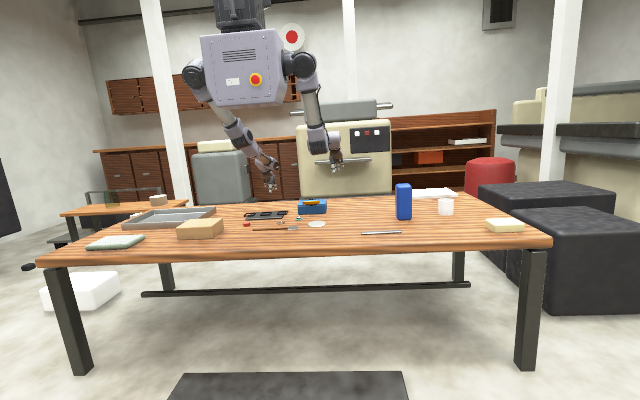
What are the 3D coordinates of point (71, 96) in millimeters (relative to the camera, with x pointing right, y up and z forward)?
(-4920, 2049, 6055)

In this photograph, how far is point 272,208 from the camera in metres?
2.405

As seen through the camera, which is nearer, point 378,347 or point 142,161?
point 378,347

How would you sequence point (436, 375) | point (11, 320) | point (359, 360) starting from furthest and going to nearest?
point (11, 320)
point (359, 360)
point (436, 375)

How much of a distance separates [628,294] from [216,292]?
2784 millimetres

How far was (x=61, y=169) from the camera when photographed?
575.4cm

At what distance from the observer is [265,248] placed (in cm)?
157.9

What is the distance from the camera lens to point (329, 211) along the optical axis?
219.8cm

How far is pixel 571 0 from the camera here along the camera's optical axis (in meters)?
2.856

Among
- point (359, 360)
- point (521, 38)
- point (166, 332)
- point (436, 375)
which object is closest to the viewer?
point (436, 375)

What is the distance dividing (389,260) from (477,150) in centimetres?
404.2

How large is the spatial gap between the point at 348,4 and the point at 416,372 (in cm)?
522.8

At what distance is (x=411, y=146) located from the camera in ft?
19.889

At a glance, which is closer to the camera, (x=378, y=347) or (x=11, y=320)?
(x=378, y=347)

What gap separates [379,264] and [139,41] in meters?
6.771

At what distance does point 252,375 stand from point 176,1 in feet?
23.461

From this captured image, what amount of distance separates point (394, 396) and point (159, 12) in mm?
5516

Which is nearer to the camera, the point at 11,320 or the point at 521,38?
the point at 11,320

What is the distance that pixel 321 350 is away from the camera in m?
1.931

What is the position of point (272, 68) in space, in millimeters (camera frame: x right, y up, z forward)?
(-175, 484, 1127)

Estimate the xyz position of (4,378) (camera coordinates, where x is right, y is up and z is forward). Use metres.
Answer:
(-1.946, -1.101, 1.886)

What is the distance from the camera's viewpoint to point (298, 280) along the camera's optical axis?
112.57 inches

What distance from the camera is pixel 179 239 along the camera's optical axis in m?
1.793
